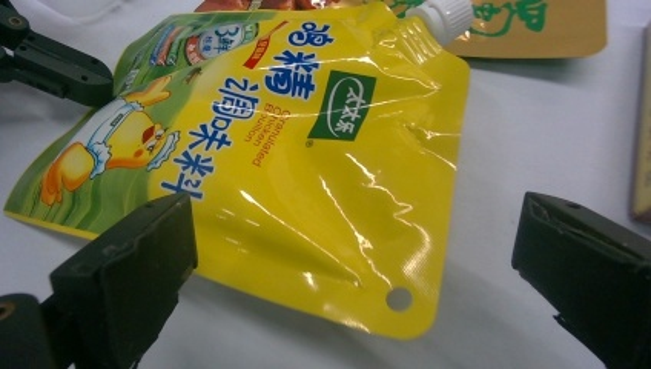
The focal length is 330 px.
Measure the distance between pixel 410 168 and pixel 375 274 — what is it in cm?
4.2

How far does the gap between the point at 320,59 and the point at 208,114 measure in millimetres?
51

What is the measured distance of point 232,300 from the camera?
0.416ft

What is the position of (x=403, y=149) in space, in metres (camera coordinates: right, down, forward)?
(0.030, -0.013, 0.129)

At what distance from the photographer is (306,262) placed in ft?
0.38

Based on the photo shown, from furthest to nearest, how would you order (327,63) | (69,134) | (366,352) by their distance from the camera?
(69,134), (327,63), (366,352)

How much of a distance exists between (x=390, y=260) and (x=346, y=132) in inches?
1.97

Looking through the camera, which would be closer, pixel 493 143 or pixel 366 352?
pixel 366 352

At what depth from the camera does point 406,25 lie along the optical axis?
142 mm

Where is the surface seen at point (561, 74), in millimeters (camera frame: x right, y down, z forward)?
(116, -54, 163)

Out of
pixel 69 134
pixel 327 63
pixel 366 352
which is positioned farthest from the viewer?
pixel 69 134

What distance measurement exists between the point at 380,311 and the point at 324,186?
4.7 cm

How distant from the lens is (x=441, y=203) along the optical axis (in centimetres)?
12.4

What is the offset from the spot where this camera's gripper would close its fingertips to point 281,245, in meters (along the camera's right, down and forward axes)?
(-0.024, 0.014, 0.002)

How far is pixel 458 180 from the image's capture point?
0.14 metres

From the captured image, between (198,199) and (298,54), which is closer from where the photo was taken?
(198,199)

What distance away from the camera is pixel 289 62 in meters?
0.14

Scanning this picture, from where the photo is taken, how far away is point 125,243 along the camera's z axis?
0.06 m

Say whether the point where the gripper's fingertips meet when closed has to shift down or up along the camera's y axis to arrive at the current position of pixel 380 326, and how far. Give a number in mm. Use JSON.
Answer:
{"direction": "down", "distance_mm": 39}

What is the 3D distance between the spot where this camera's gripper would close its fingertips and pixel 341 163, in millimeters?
19

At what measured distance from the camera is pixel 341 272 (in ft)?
0.37

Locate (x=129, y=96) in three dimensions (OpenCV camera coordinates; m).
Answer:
(-0.094, -0.042, 0.159)

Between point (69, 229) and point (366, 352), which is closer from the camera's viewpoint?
point (366, 352)

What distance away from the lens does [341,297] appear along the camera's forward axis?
0.364 ft

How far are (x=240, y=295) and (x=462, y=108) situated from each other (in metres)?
0.12

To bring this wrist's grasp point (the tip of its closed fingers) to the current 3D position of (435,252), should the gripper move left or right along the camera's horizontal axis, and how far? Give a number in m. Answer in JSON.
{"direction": "right", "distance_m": 0.030}

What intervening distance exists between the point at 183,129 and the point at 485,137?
0.427ft
